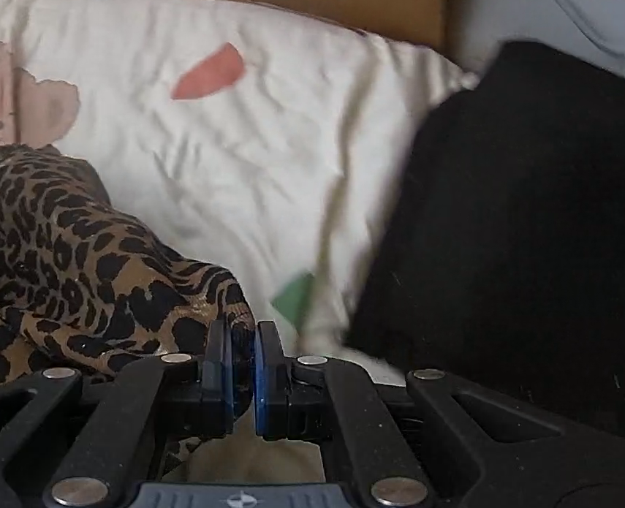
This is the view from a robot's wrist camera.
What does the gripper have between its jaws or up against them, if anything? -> It's at the edge of the leopard-print fabric, which looks pinched between the jaws.
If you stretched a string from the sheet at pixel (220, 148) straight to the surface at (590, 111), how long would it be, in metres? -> ~0.310 m
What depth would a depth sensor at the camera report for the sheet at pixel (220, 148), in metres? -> ~0.448 m
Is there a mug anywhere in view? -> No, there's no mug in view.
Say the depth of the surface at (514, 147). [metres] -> ~0.378 m
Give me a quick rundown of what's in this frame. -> A black two-jaw gripper is at the bottom, next to a bunched leopard-print cloth on the left. A black item, probably folded fabric, is on the right. They're on wrinkled off-white fabric with pink, red and green shapes, and there's a brown strip and a grey area at the top.
